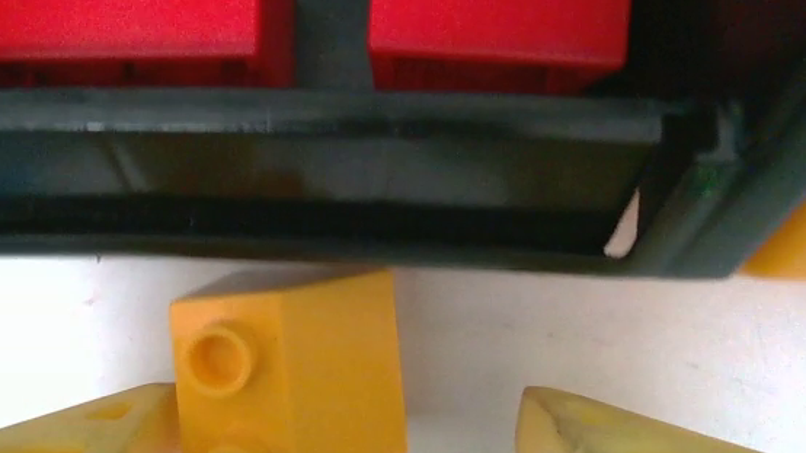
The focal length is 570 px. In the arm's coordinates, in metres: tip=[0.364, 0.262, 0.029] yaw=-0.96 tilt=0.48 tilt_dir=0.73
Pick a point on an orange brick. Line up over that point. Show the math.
Orange brick: pixel (293, 392)
Spot straight below the gripper: (354, 414)
Gap right in the picture: about -0.007 m
Gap up in the picture: about 0.009 m
Picture right, in the arm's axes = (cos(yaw), sin(yaw)) = (cos(-0.96), sin(-0.96)) = (0.574, -0.819)
Picture up, in the arm's axes = (-sin(yaw), cos(yaw)) = (0.819, 0.574)
Move = gap right * picture right + gap up * picture up = -0.007 * (0.574, -0.819) + 0.009 * (0.819, 0.574) = (0.003, 0.011) m
Target = tip + move = (0.364, 0.262) + (0.003, 0.011) = (0.367, 0.273) m
Length of the move = sqrt(0.003^2 + 0.011^2) = 0.011 m
Lined up before moving (within 0.02 m)? 0.011 < 0.02, so yes
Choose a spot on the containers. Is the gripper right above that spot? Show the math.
Containers: pixel (278, 172)
Spot straight below the gripper: (354, 414)
Gap right in the picture: about -0.007 m
Gap up in the picture: about 0.038 m
Picture right, in the arm's axes = (cos(yaw), sin(yaw)) = (cos(-0.96), sin(-0.96)) = (0.574, -0.819)
Picture up, in the arm's axes = (-sin(yaw), cos(yaw)) = (0.819, 0.574)
Move = gap right * picture right + gap up * picture up = -0.007 * (0.574, -0.819) + 0.038 * (0.819, 0.574) = (0.027, 0.028) m
Target = tip + move = (0.364, 0.262) + (0.027, 0.028) = (0.391, 0.290) m
Length of the move = sqrt(0.027^2 + 0.028^2) = 0.039 m
Lined up (within 0.02 m)? 0.039 >= 0.02, so no
